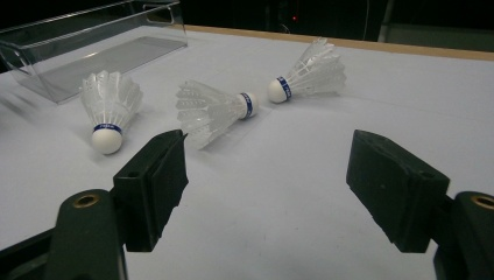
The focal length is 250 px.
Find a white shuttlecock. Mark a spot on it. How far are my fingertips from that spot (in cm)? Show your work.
Where the fingertips would meet: at (266, 159), depth: about 11.2 cm
White shuttlecock: at (110, 92), depth: about 25.1 cm
Forward = object depth - fingertip depth = 25.1 - 11.2 = 13.9 cm
Right of the fingertips: about -14.4 cm
Down from the fingertips: about -5.6 cm
Total distance = sqrt(forward^2 + right^2 + down^2) = sqrt(13.9^2 + (-14.4)^2 + (-5.6)^2) = 20.8 cm
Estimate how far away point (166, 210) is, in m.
0.082
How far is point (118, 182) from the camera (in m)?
0.069
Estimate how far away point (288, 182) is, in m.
0.194
